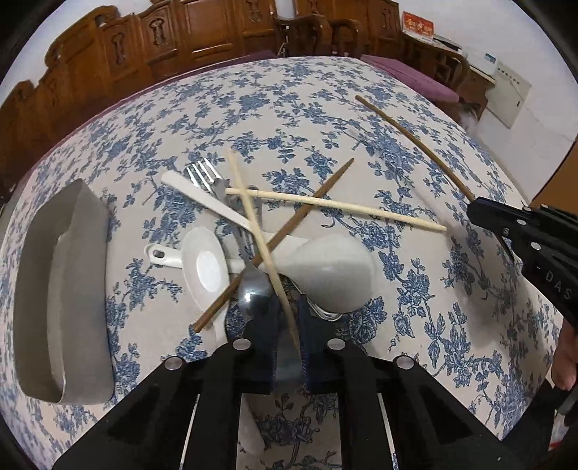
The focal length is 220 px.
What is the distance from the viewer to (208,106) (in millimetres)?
283

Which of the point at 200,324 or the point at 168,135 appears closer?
the point at 200,324

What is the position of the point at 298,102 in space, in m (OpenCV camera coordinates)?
(0.015, -0.211, 0.278)

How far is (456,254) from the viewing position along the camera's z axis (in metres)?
0.16

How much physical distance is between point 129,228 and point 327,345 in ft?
0.67

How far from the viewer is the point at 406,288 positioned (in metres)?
0.15

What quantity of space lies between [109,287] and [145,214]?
0.08m

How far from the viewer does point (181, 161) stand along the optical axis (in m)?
0.22

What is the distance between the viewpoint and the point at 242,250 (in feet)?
0.54

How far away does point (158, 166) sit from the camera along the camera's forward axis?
212mm

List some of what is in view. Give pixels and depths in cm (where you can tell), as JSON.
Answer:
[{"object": "metal spoon", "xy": [253, 297], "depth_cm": 12.6}, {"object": "metal fork", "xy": [204, 174], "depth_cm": 19.4}, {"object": "grey metal tray", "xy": [61, 289]}, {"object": "pale chopstick", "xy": [260, 246], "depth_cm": 14.8}, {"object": "white ladle", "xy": [332, 275], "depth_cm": 13.2}, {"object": "brown chopstick", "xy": [288, 229], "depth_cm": 16.3}]

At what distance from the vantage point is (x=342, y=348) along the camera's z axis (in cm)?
7.6

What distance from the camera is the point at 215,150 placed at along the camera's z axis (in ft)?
0.73

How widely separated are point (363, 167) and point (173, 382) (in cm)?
22.5

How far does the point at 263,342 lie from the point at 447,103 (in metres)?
1.17

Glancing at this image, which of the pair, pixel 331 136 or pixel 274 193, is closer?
pixel 274 193

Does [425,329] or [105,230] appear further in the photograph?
[105,230]

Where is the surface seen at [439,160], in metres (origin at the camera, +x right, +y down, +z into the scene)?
(0.121, -0.068, 0.139)
